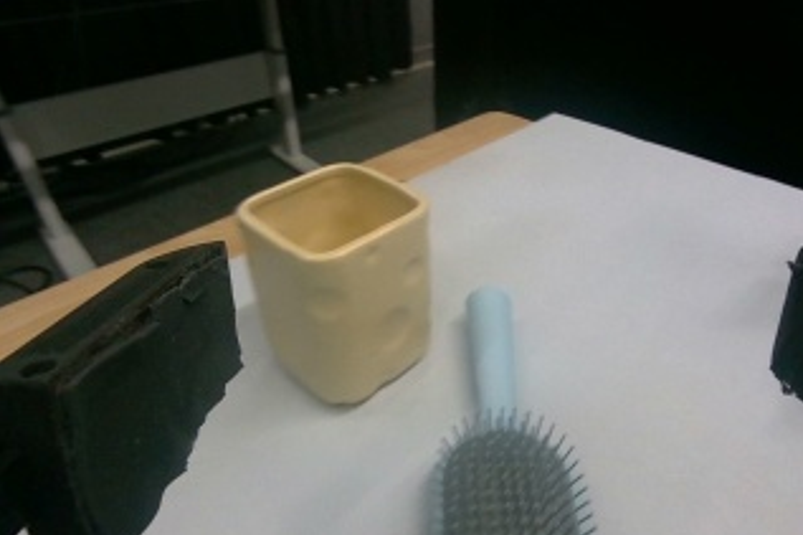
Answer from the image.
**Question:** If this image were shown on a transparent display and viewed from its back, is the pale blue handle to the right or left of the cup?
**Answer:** left

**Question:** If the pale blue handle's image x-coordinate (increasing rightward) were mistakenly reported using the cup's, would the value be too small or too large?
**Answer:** too small

